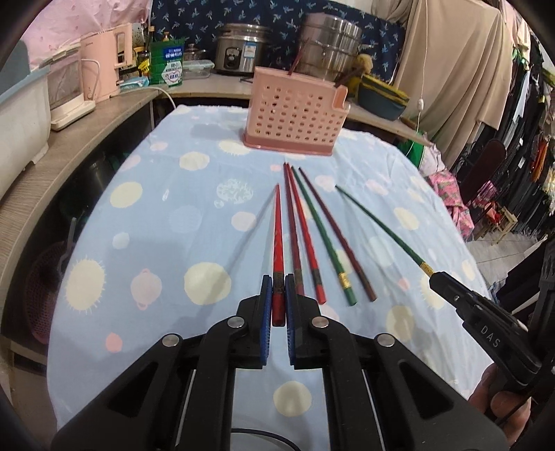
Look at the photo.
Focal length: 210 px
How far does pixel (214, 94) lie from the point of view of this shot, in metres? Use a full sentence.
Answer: Relative to the camera, pixel (214, 94) sits at a depth of 0.561 metres.
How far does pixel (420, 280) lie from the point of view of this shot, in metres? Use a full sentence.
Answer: Relative to the camera, pixel (420, 280) sits at a depth of 0.249 metres.
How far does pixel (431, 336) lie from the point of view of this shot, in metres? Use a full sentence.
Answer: Relative to the camera, pixel (431, 336) sits at a depth of 0.194 metres.
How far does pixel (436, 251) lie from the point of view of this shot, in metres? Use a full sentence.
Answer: Relative to the camera, pixel (436, 251) sits at a depth of 0.295 metres.
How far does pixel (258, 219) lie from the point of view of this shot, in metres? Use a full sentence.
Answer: Relative to the camera, pixel (258, 219) sits at a depth of 0.263 metres.
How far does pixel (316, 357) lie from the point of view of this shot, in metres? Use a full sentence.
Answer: Relative to the camera, pixel (316, 357) sits at a depth of 0.061 metres.
